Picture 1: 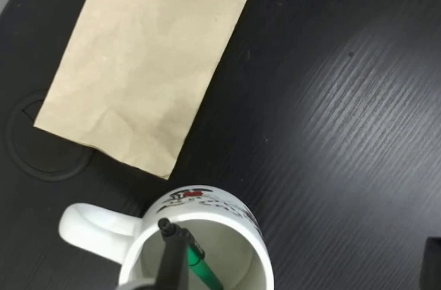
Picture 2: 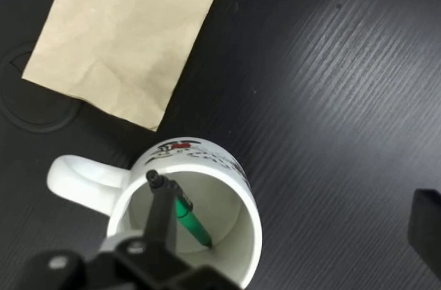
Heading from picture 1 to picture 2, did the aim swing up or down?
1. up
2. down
2. down
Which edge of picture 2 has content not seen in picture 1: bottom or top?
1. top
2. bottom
2. bottom
